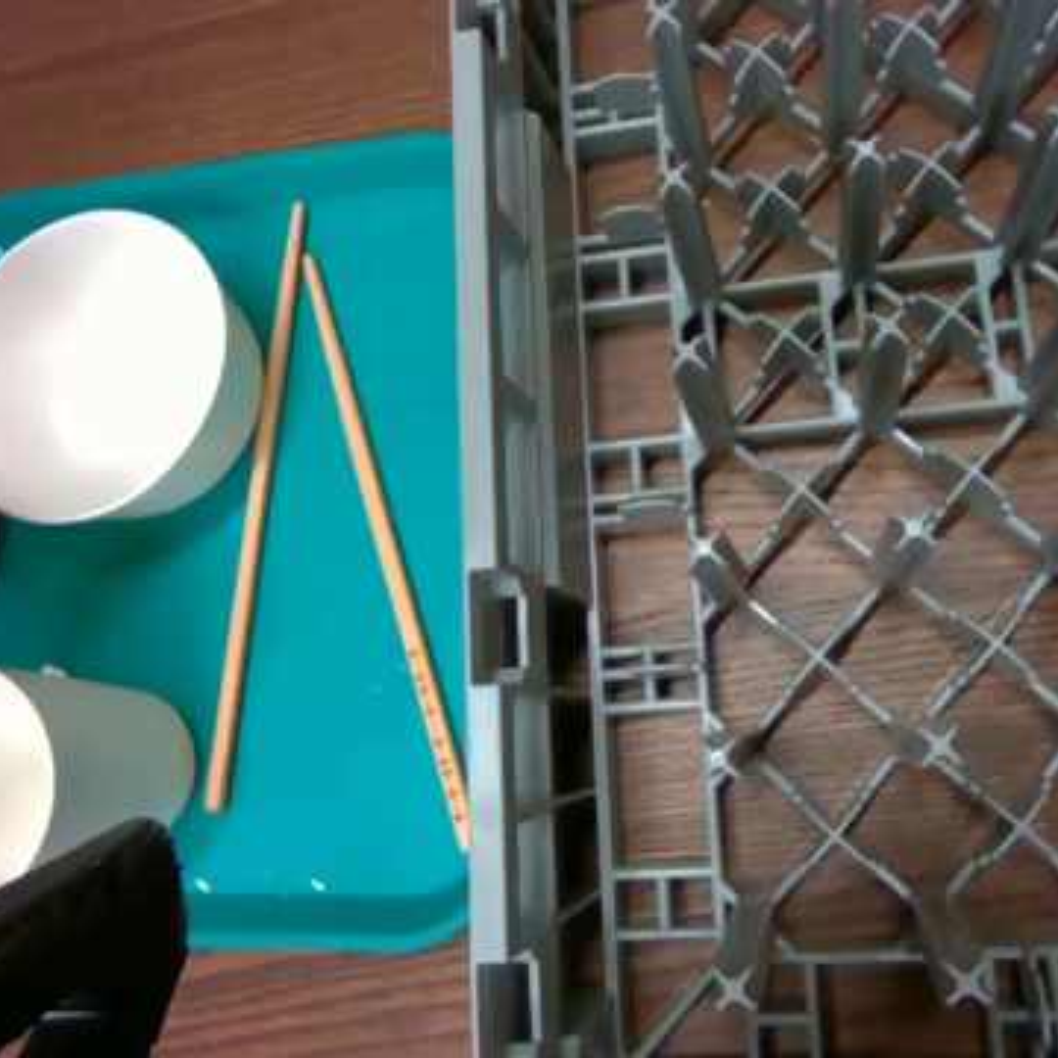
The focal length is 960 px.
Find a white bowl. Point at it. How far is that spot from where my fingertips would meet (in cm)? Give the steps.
Where the fingertips would meet: at (630, 876), depth ≈ 9.5 cm
White bowl: at (101, 357), depth ≈ 37.3 cm
Ahead = object depth - fingertip depth = 37.3 - 9.5 = 27.8 cm
Right of the fingertips ≈ -20.8 cm
Down from the fingertips ≈ -10.1 cm
Total distance = √(ahead² + right² + down²) = √(27.8² + (-20.8)² + (-10.1)²) = 36.2 cm
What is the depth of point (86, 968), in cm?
7.9
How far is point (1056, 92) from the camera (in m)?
0.337
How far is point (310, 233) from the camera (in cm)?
39.1
